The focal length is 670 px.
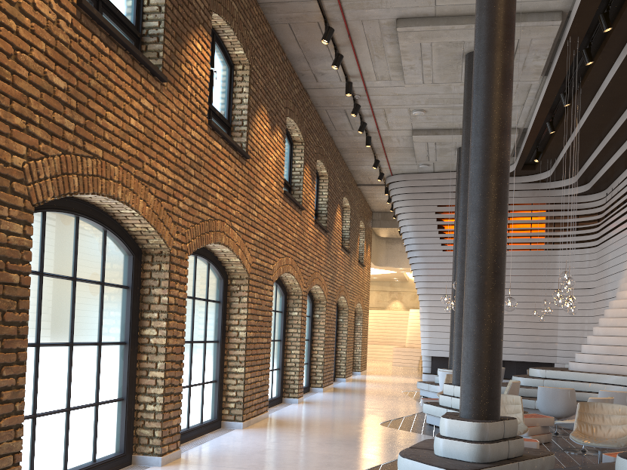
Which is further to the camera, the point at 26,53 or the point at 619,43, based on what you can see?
the point at 619,43

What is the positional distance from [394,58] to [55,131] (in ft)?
25.8

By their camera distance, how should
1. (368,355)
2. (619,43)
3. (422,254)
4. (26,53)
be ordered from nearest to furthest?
(26,53) < (619,43) < (422,254) < (368,355)

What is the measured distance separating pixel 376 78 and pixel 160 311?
7.35 metres

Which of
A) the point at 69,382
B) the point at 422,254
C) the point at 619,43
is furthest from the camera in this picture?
the point at 422,254

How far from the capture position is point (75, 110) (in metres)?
5.24

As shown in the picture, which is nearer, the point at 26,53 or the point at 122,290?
the point at 26,53

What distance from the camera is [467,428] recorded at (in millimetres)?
5794

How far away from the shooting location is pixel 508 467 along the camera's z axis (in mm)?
5748

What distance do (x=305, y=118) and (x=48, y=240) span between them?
8.52 meters

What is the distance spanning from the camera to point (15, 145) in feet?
14.7

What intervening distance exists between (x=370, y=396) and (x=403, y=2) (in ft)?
29.0

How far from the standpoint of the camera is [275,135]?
11150mm

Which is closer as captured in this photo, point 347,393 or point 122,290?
point 122,290

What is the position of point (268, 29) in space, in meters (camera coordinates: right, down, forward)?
(-0.69, -3.10, 10.69)

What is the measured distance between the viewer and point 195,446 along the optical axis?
7.86 meters

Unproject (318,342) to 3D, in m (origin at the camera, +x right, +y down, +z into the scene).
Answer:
(0.11, 2.62, 16.01)

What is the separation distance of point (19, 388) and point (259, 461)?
3.32 m

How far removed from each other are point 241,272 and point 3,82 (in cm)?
555

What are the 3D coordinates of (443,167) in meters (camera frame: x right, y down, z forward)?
(3.59, -1.82, 18.78)

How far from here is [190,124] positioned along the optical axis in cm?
749

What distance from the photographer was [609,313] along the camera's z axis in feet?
42.6

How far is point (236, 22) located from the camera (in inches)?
359
